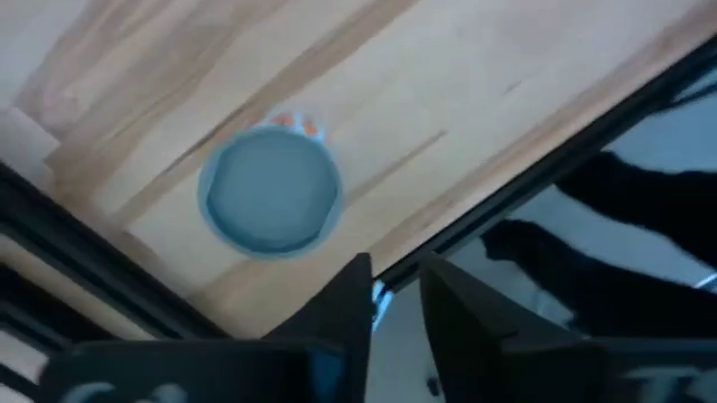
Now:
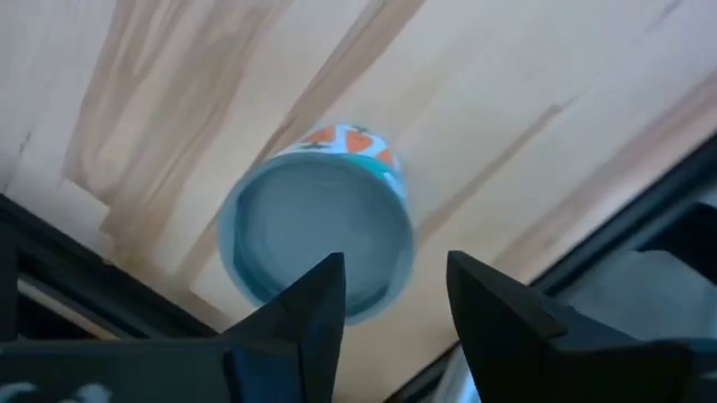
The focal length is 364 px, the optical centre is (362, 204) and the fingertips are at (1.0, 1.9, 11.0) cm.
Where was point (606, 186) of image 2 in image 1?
[467, 189]
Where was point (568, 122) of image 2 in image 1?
[446, 144]
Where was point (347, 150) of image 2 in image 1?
[306, 133]
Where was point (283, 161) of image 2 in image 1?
[262, 133]
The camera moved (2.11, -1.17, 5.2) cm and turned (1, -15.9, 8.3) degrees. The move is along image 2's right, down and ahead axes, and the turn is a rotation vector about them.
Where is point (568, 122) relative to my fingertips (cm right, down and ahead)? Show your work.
In image 1: (446, 144)
Lens distortion: small, but there's too little parallax to triangulate reliably
Estimated depth ≈ 15.2 cm
Right of the camera = (x − centre x) × depth ÷ focal length = (568 − 362) × 15.2 ÷ 364 = 8.6 cm
Down from the camera = (y − centre y) × depth ÷ focal length = (122 − 204) × 15.2 ÷ 364 = -3.4 cm
Offset = (right, down, depth) − fingertips = (8.6, -3.4, 15.2) − (1.0, 1.9, 11.0) = (7.6, -5.3, 4.2) cm
If I closed now, would that point be between the fingertips? no
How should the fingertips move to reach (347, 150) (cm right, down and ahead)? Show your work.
In image 1: (306, 133)
Lens distortion: small
Without the rotation = (306, 133) rotated by (-1, 15.9, -8.3) degrees = (398, 142)
Parallax in x = 398 − 347 = 51 px
Pixels from centre = 398 − 362 = 36 px
Depth = (focal length × move right − pixels from centre × move ahead) ÷ parallax = (364 × 2.11 − 36 × 5.2) ÷ 51 = (768.04 − 187.2) ÷ 51 = 580.84 ÷ 51 = 11.4 cm
Right of the camera = (x − centre x) × depth ÷ focal length = (347 − 362) × 11.4 ÷ 364 = -0.5 cm
Down from the camera = (y − centre y) × depth ÷ focal length = (150 − 204) × 11.4 ÷ 364 = -1.7 cm
Offset = (right, down, depth) − fingertips = (-0.5, -1.7, 11.4) − (1.0, 1.9, 11.0) = (-1.5, -3.6, 0.4) cm
If I closed now, would that point be between the fingertips? no
